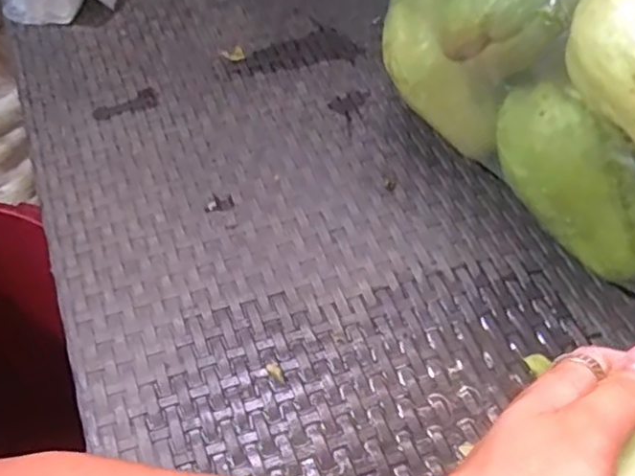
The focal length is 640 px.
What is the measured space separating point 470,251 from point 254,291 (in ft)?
0.516

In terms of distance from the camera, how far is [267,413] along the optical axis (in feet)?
1.251

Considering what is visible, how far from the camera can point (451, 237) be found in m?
0.474

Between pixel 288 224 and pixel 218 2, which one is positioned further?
pixel 218 2

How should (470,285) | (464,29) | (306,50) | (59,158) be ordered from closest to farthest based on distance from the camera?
(464,29), (470,285), (59,158), (306,50)

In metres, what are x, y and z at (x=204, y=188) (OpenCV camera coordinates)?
(-0.088, -0.034, 0.495)

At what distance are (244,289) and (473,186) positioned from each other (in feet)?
0.647

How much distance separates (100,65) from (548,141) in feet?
1.262

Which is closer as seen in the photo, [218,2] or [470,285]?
[470,285]

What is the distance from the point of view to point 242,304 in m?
0.432

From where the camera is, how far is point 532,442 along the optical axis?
23.8 cm

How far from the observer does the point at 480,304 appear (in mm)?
442

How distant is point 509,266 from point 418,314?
0.078 meters

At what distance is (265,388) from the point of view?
15.37 inches

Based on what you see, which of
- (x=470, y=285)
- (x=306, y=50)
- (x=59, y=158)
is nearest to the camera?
(x=470, y=285)

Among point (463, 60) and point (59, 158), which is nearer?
point (463, 60)

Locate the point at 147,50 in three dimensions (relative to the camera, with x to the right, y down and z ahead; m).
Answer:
(-0.154, -0.161, 0.594)

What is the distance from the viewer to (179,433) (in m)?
0.369

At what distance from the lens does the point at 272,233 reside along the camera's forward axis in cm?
47.5

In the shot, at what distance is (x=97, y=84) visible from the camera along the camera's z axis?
56.1 cm

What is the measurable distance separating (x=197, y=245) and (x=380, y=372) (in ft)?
0.523

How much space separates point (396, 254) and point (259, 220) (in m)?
0.104

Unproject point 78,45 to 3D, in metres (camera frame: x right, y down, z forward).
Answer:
(-0.215, -0.166, 0.592)
